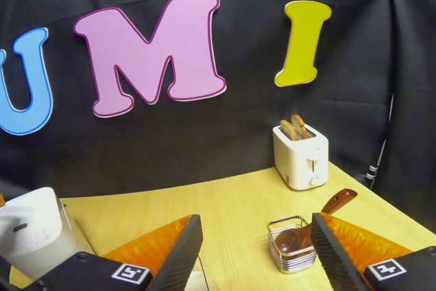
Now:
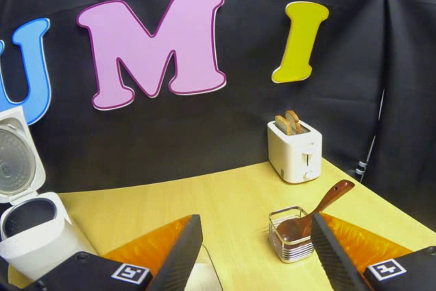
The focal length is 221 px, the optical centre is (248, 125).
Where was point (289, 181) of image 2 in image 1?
[294, 188]
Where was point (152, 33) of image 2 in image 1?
[148, 39]
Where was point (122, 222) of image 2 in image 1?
[124, 227]
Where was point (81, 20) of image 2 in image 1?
[77, 29]
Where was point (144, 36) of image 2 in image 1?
[140, 43]
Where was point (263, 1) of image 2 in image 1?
[261, 2]
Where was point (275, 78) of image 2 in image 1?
[279, 81]
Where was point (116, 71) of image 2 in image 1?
[115, 78]
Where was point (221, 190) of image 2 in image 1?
[224, 197]
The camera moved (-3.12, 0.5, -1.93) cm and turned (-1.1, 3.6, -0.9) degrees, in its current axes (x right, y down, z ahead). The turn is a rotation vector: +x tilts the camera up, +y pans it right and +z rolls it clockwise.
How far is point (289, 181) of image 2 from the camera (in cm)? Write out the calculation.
In image 1: (294, 188)
Lens distortion: too large to triangulate
Estimated depth ≈ 64.9 cm
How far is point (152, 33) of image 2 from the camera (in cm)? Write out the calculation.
In image 1: (148, 39)
Lens distortion: too large to triangulate
Estimated depth ≈ 43.7 cm
